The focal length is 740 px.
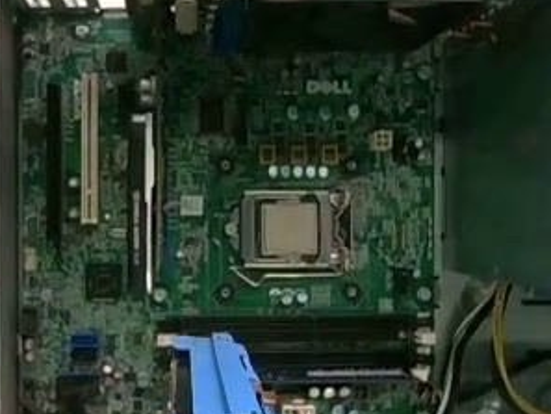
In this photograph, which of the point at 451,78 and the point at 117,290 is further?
the point at 451,78

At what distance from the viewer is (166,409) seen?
42.3 cm

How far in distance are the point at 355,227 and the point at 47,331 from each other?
0.627ft

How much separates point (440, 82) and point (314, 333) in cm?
16.8

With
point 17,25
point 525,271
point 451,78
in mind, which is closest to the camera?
point 525,271

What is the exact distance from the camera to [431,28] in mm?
352

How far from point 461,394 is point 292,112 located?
19.9 cm

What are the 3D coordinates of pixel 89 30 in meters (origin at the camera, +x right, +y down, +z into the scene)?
(-0.109, -0.103, 0.422)

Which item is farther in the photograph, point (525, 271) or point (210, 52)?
point (210, 52)

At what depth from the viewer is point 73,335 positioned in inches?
16.23

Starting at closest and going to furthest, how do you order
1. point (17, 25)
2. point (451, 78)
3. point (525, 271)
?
point (525, 271)
point (17, 25)
point (451, 78)

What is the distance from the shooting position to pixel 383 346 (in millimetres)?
440

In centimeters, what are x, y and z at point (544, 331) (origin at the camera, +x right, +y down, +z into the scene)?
(16.3, 7.6, 46.9)

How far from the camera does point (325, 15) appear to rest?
0.322m

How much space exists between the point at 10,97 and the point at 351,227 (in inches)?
8.11

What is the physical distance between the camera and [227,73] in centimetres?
43.4

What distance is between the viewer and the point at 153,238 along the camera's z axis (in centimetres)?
35.6

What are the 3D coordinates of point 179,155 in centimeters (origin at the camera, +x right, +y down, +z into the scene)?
(-5.7, -3.0, 42.8)

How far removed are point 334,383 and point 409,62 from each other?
0.635ft

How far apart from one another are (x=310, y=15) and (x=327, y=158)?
12.8 cm

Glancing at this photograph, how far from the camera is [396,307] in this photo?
44.6cm

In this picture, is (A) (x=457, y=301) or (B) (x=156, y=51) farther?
(A) (x=457, y=301)

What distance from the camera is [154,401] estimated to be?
1.388 ft
